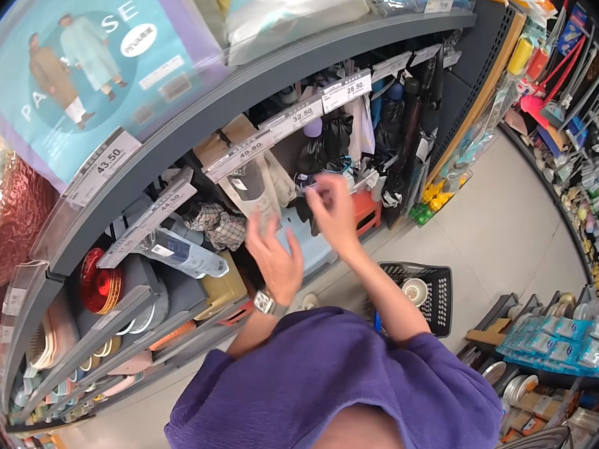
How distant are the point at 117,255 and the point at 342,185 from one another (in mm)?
402

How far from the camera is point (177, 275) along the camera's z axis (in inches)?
25.07

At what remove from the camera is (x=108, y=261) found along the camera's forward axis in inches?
10.51

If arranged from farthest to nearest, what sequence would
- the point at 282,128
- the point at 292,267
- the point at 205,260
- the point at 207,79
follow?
the point at 205,260
the point at 292,267
the point at 282,128
the point at 207,79

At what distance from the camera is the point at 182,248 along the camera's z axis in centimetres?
44.2

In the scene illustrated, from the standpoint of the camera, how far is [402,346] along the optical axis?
0.360 meters

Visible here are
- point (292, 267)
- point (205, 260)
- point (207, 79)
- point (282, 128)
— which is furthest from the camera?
point (205, 260)

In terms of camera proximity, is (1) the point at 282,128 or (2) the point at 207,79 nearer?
(2) the point at 207,79

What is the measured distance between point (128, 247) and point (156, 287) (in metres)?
0.186

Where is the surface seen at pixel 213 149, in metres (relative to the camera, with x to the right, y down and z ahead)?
(-0.138, -0.122, 0.353)

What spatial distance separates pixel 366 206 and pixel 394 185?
0.268 meters

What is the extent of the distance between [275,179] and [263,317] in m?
0.291

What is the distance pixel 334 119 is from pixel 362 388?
19.15 inches

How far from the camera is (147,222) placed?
0.280m

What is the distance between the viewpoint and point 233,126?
36.8 centimetres

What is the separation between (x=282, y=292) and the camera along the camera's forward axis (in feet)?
1.417

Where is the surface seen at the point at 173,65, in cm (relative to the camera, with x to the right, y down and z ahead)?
(-10.6, -13.7, 14.8)

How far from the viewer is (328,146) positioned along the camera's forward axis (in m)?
0.521

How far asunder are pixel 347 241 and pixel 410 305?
0.173m

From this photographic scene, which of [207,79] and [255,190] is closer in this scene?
[207,79]

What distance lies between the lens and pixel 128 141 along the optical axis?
0.572ft

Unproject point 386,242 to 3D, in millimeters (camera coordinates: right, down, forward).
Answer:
(632, 129, 1646)
